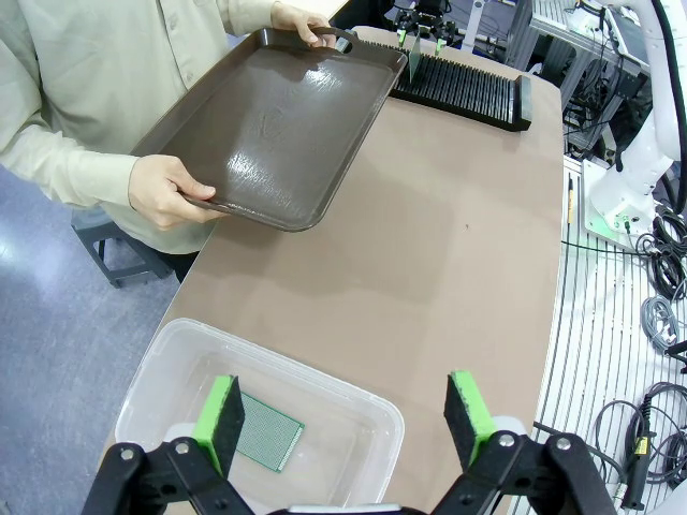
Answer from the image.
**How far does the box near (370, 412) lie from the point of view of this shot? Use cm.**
46.0 cm from the camera.

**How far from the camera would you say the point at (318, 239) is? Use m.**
I'd estimate 0.635 m.

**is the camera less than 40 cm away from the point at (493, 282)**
No

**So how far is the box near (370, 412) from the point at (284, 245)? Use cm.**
Straight line: 30.4 cm.

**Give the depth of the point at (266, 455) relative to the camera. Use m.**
0.478 m or so.

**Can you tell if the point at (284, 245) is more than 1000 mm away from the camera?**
No

